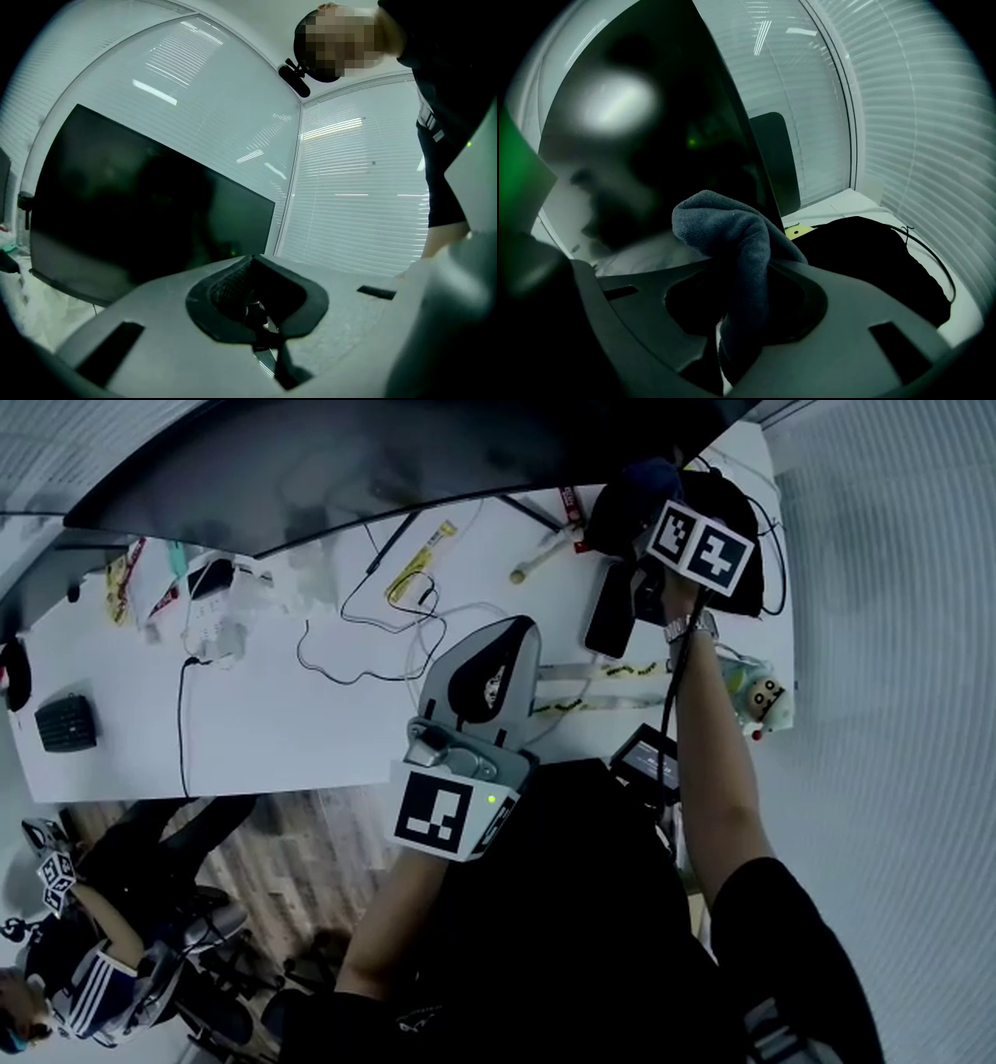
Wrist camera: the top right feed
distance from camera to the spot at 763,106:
22.5 centimetres.
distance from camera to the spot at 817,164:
30.3 centimetres.
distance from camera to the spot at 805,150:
28.3 centimetres.
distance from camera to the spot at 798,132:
25.9 centimetres.
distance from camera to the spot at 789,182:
25.8 centimetres.
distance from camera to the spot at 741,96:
21.1 centimetres.
